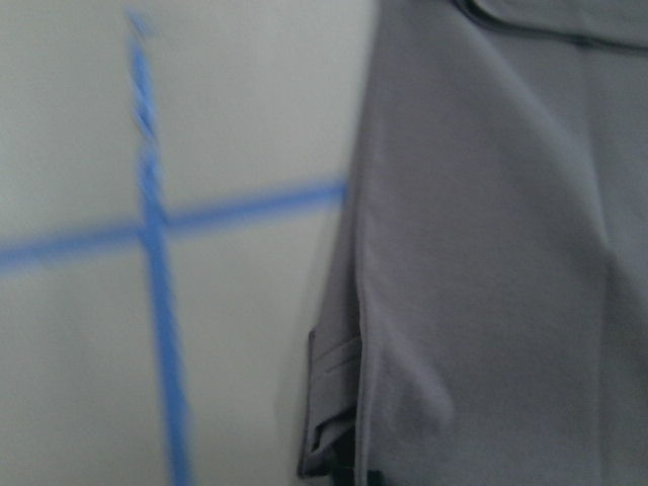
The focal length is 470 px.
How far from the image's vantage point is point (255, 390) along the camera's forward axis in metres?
0.190

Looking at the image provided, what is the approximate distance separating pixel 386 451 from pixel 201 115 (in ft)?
0.570

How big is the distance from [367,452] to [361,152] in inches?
5.24

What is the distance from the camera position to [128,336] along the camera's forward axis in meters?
0.195

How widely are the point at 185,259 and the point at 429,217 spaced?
0.373 ft

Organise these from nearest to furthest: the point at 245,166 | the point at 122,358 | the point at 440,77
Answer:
1. the point at 122,358
2. the point at 245,166
3. the point at 440,77

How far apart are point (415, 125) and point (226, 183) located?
0.098 metres

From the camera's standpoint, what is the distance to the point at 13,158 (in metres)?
0.223

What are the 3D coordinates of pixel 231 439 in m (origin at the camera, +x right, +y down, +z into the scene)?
(-0.036, 0.076, 0.184)

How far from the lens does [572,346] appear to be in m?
0.212

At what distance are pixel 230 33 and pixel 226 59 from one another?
0.017 metres

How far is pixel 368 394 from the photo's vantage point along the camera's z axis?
0.188m

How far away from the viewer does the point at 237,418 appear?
18.7 centimetres

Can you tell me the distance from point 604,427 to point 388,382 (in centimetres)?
10.0

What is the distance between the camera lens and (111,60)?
242mm

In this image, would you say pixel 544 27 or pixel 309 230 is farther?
pixel 544 27

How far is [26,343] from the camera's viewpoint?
0.194 m

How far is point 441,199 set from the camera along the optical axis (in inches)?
8.92

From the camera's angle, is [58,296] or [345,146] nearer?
[58,296]

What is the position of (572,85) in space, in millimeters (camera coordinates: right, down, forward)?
(129, -83, 244)

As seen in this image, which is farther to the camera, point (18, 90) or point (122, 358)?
point (18, 90)

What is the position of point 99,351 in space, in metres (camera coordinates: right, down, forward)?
(-0.092, 0.044, 0.193)

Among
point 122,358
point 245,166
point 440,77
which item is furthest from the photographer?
point 440,77
